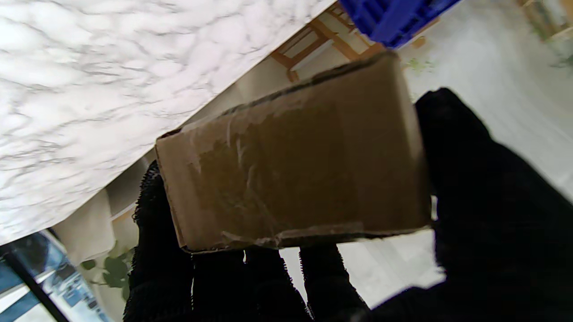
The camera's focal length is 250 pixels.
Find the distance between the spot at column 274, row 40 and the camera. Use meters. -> 0.434 m.
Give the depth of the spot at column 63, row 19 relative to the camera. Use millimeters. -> Estimated at 171 mm.
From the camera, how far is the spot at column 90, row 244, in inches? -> That's 24.0 in.
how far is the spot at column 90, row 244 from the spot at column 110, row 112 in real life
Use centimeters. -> The distance is about 47.9 cm.
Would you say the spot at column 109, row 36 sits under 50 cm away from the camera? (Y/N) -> Y
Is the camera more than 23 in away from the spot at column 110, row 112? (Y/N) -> N
